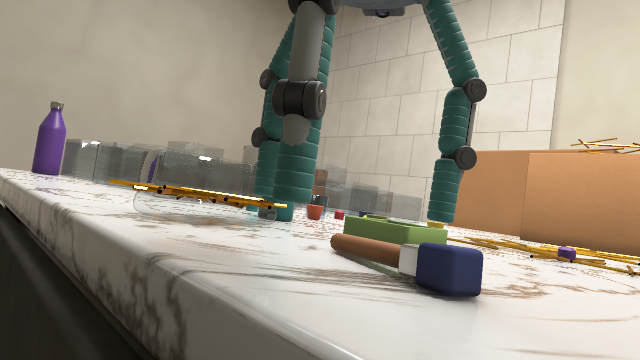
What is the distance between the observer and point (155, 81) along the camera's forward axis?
8.701 feet

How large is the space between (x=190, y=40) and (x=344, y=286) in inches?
116.58

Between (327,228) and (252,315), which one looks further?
(327,228)

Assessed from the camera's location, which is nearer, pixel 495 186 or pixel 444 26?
pixel 444 26

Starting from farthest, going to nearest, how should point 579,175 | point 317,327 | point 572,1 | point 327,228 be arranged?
point 572,1
point 579,175
point 327,228
point 317,327

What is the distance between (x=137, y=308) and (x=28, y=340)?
0.472 feet

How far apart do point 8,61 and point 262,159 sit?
8.376 feet

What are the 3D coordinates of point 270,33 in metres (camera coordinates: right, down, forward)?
(-0.414, -1.226, 3.272)

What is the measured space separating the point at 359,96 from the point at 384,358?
3.190 meters

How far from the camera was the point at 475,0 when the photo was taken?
8.436ft

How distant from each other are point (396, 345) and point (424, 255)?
10.5 cm

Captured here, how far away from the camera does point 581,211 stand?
121.2 cm

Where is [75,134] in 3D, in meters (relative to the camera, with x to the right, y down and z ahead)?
(-1.469, -0.273, 2.349)

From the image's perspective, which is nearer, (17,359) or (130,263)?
(130,263)

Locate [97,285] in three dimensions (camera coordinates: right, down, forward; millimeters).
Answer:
(-153, 73, 269)

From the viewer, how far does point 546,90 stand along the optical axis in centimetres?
218.6

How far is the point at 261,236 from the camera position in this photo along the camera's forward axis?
0.372 metres

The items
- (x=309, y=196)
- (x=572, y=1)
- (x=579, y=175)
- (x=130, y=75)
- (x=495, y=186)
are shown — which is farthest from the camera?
(x=130, y=75)

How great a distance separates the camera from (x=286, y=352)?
4.92 inches

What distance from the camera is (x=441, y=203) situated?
0.757 ft

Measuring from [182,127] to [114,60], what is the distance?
23.32 inches

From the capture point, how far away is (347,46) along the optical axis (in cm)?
338.1

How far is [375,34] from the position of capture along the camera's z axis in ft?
10.388
